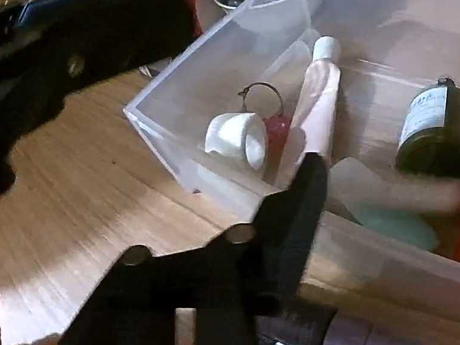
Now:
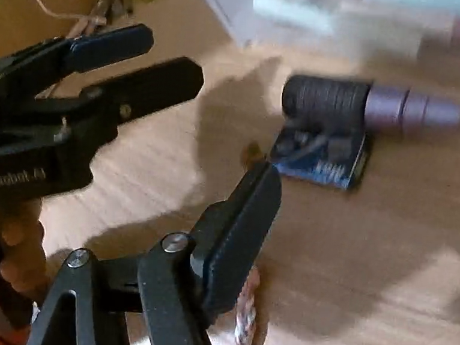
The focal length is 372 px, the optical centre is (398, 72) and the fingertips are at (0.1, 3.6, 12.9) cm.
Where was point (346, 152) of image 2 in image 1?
out of view
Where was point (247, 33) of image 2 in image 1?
[194, 183]
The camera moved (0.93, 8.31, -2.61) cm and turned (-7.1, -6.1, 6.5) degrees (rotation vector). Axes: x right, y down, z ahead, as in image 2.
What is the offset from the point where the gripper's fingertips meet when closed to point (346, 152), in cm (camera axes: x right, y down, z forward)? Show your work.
Match in image 1: out of view, so can't triangulate
Depth ≈ 16.7 cm
Right of the camera = (x - centre x) * depth / focal length = (346 - 398) * 16.7 / 372 = -2.3 cm
Down from the camera = (y - centre y) * depth / focal length = (152 - 72) * 16.7 / 372 = 3.6 cm
Offset = (right, down, depth) - fingertips = (-2.3, 3.6, 16.7) - (0.1, 3.6, 12.9) = (-2.4, 0.0, 3.8) cm
Between the fingers? no
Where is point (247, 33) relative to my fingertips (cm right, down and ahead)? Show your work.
Match in image 1: (194, 183)
Lens distortion: too large to triangulate
Depth ≈ 24.4 cm
Right of the camera ≈ -10.6 cm
Down from the camera ≈ -2.7 cm
Offset = (right, down, depth) - fingertips = (-10.6, -2.7, 24.4) - (0.1, 3.6, 12.9) = (-10.7, -6.3, 11.5) cm
Between the fingers? no
